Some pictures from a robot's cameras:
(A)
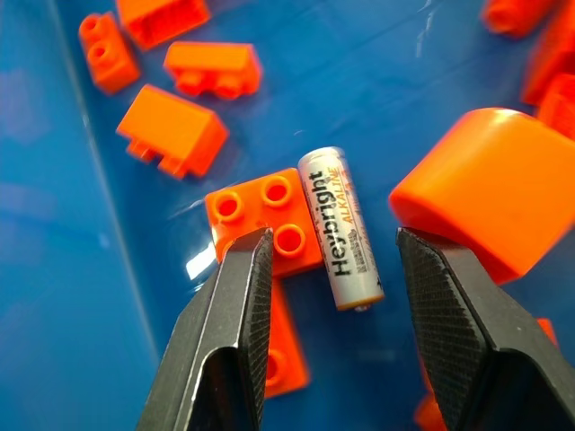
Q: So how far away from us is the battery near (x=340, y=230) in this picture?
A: 10.7 cm.
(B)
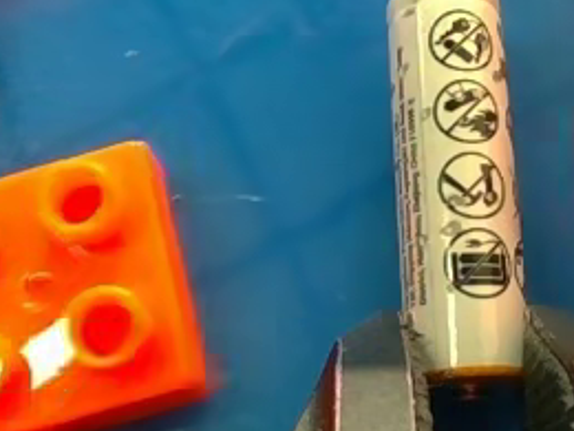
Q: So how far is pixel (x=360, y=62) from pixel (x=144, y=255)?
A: 4.1 cm.
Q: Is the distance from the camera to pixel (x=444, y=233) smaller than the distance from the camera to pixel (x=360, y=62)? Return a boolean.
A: True
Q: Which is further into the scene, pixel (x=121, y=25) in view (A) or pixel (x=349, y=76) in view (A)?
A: Pixel (x=121, y=25) in view (A).
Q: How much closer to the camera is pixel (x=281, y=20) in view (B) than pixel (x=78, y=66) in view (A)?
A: 3.2 cm.
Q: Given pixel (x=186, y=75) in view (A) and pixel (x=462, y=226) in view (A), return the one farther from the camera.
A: Pixel (x=186, y=75) in view (A).
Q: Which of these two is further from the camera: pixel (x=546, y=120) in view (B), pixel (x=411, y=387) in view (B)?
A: Pixel (x=546, y=120) in view (B).
